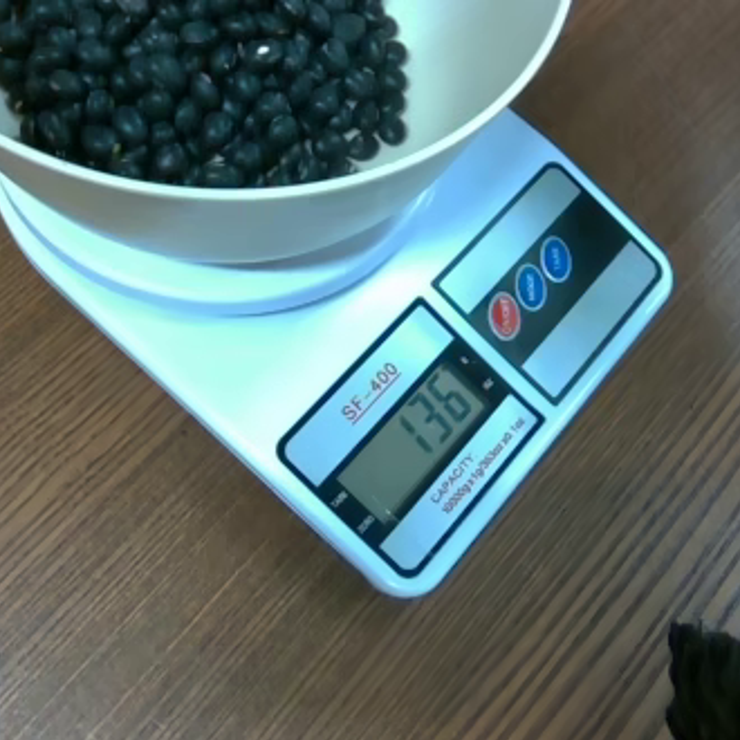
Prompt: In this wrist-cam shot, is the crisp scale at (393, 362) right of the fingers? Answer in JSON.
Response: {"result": true}

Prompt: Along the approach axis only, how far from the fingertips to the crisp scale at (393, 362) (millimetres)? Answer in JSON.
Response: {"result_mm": 135}

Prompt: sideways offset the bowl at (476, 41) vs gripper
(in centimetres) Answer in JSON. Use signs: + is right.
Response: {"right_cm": 4}

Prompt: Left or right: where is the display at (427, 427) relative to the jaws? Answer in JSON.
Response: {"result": "right"}

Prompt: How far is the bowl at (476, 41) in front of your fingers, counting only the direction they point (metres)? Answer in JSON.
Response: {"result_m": 0.16}

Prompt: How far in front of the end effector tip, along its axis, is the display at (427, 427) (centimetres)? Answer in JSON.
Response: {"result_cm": 13}

